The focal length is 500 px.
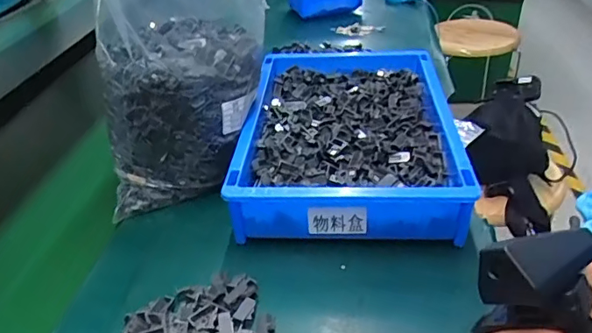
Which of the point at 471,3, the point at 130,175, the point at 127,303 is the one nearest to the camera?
the point at 127,303

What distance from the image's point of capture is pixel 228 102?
18.38 inches

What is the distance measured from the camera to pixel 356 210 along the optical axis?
16.60 inches

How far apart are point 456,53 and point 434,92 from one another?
1.233 meters

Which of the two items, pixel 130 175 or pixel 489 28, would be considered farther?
pixel 489 28

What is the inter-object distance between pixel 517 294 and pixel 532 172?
30.51 inches

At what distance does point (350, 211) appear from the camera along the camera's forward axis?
424mm

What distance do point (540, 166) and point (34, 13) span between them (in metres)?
1.323

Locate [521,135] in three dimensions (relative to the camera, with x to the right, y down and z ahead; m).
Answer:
(0.409, -0.056, 0.910)

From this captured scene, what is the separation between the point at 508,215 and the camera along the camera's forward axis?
0.909m

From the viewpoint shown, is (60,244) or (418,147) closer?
(418,147)

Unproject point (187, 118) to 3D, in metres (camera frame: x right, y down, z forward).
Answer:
(-0.097, -0.043, 0.450)

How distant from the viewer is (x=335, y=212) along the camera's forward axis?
0.426m

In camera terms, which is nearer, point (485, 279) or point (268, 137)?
point (485, 279)

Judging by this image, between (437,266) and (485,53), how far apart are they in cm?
136.7

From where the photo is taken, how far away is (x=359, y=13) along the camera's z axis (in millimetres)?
1017

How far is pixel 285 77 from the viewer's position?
640 millimetres

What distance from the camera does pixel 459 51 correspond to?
5.500ft

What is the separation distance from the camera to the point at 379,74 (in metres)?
0.631

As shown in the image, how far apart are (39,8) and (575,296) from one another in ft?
4.874

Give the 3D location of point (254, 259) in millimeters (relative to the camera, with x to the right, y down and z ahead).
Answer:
(-36, 82, 438)

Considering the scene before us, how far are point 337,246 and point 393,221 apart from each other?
0.056m

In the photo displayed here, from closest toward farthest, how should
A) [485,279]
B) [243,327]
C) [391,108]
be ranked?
[485,279]
[243,327]
[391,108]
